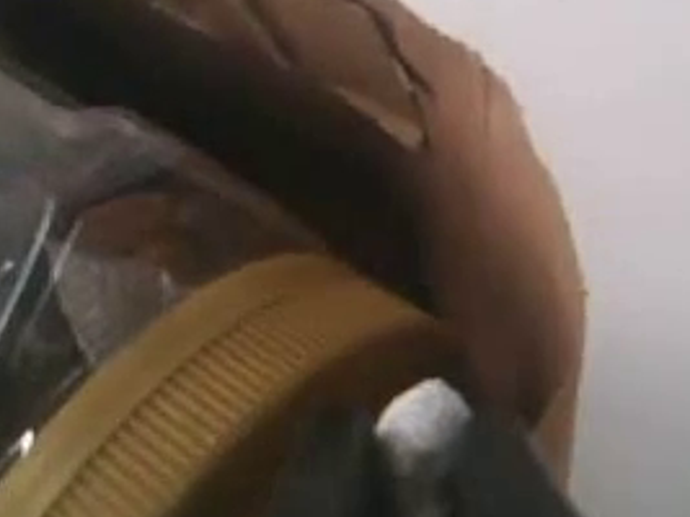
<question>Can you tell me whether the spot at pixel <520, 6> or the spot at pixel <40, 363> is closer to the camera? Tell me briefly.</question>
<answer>Looks like the spot at pixel <40, 363>.</answer>
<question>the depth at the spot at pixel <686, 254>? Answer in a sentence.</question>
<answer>I'd say 0.448 m.</answer>
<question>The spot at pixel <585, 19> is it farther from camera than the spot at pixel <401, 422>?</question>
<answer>Yep</answer>
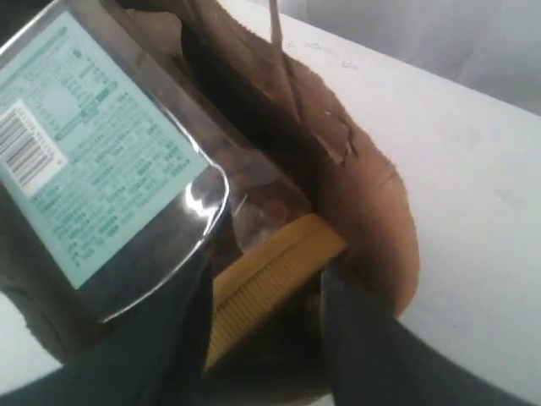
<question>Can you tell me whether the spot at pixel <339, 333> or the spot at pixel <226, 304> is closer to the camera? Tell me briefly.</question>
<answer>Looks like the spot at pixel <339, 333>.</answer>
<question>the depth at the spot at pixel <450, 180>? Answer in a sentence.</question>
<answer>I'd say 0.437 m.</answer>
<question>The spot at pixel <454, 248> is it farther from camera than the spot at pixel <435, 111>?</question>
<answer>Nope</answer>
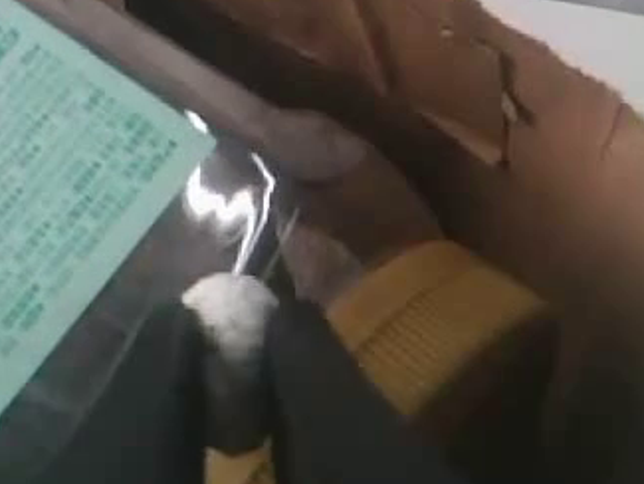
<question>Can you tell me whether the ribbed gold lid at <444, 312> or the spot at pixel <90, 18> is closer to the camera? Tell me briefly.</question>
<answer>Looks like the ribbed gold lid at <444, 312>.</answer>
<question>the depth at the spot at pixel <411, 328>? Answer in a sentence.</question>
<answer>I'd say 0.162 m.</answer>
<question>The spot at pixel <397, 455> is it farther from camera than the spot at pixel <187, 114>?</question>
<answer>Nope</answer>
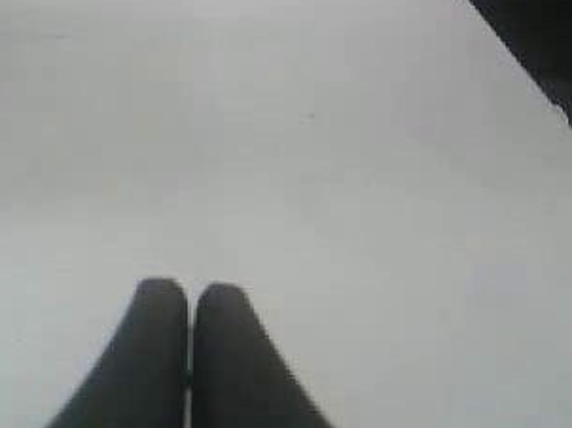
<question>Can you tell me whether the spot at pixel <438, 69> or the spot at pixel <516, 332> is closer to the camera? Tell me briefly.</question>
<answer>Looks like the spot at pixel <516, 332>.</answer>
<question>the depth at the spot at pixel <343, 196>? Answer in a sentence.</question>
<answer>I'd say 0.396 m.</answer>
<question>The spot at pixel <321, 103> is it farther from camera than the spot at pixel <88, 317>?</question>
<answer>Yep</answer>
